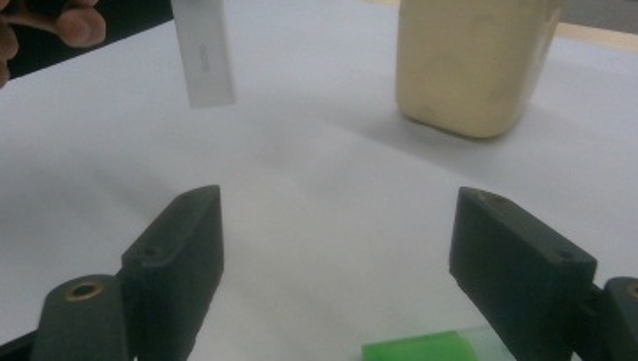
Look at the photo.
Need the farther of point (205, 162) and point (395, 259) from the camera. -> point (205, 162)
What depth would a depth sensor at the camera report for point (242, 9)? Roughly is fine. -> 20 in
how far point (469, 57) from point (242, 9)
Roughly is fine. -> 15 in
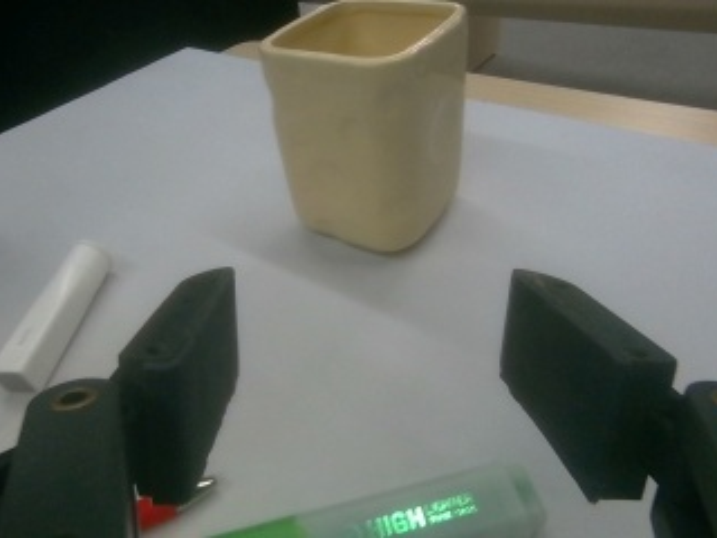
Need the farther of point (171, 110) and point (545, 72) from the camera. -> point (545, 72)
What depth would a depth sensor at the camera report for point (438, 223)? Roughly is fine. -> 12 in
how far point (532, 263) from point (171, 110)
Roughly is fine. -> 14 in
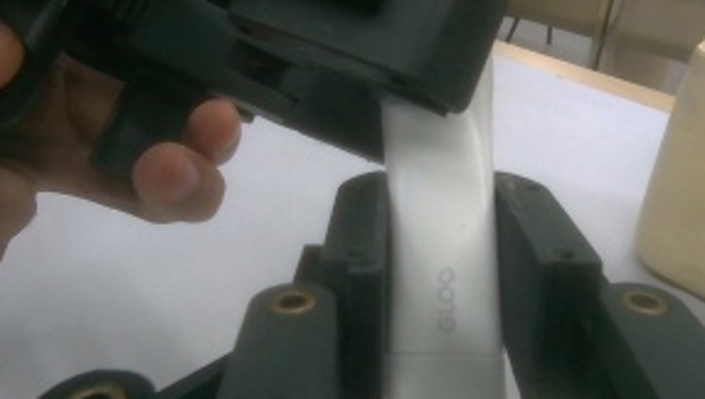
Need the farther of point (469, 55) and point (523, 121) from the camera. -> point (523, 121)
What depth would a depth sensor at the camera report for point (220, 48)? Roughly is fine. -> 5 in
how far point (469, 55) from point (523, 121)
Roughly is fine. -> 14 in
